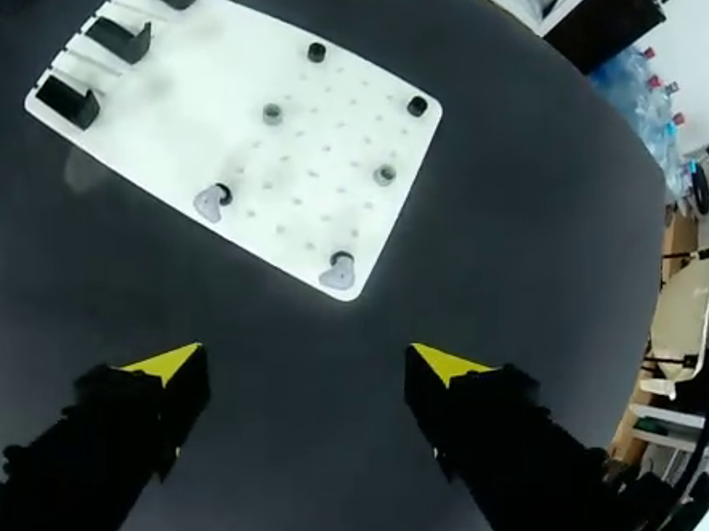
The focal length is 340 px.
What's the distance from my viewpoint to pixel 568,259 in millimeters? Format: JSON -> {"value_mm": 257}
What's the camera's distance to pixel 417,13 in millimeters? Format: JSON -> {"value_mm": 236}
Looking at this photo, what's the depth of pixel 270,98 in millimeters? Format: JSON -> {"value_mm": 196}
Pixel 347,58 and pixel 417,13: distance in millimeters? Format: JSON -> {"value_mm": 100}
